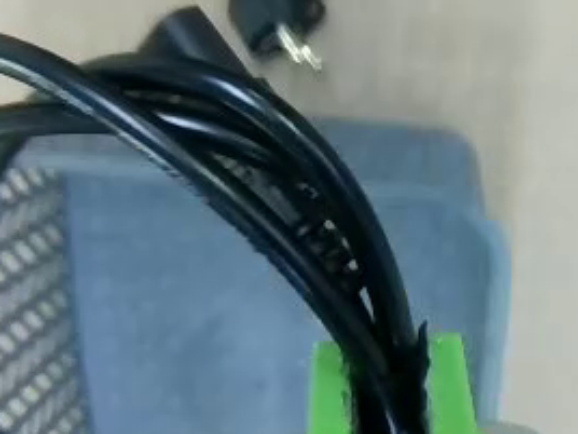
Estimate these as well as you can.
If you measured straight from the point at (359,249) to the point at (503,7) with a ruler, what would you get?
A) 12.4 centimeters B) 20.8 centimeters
B
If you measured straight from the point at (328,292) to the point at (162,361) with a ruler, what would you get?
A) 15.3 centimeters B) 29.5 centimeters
B
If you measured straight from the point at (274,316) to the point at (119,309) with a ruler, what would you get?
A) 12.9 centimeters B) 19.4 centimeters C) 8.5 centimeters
C
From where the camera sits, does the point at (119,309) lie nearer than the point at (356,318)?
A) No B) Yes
A
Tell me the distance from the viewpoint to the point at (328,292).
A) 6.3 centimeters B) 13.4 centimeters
B
